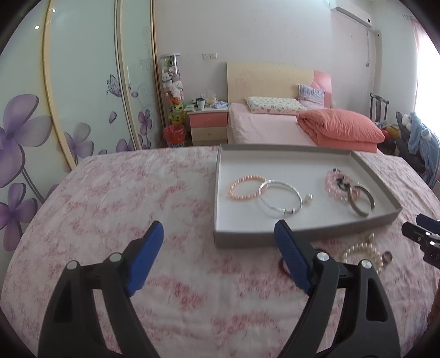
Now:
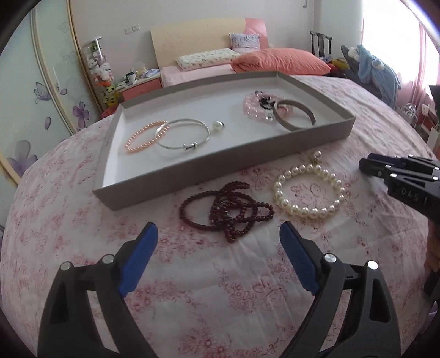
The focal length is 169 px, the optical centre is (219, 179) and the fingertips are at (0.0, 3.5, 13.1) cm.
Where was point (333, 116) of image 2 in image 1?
[386, 203]
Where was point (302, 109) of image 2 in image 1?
[366, 194]
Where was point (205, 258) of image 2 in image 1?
[293, 299]
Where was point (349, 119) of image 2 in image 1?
[398, 210]
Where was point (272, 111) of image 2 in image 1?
[347, 194]
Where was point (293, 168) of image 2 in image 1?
[355, 244]
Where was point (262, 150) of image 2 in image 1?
[339, 229]
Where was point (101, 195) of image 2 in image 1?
[219, 237]
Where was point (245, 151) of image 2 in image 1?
[331, 230]
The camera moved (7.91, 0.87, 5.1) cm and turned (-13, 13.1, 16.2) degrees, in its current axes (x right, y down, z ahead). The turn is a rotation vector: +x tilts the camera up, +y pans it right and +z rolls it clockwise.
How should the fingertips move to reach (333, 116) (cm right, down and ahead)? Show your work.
Same point in image 1: (386, 203)
Lens distortion: too large to triangulate
Estimated depth ≈ 20.9 cm
Right of the camera ≈ 18.0 cm
Down from the camera ≈ -9.9 cm
From the fingertips = (right, down, depth) - fingertips = (18.0, -9.9, 20.9) - (0.0, 3.5, 13.1) = (18.0, -13.4, 7.8) cm
Between the fingers? no
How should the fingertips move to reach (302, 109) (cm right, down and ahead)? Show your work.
Same point in image 1: (366, 194)
Lens distortion: too large to triangulate
Estimated depth ≈ 22.1 cm
Right of the camera ≈ 12.7 cm
Down from the camera ≈ -10.8 cm
From the fingertips = (right, down, depth) - fingertips = (12.7, -10.8, 22.1) - (0.0, 3.5, 13.1) = (12.7, -14.3, 9.0) cm
Between the fingers? no
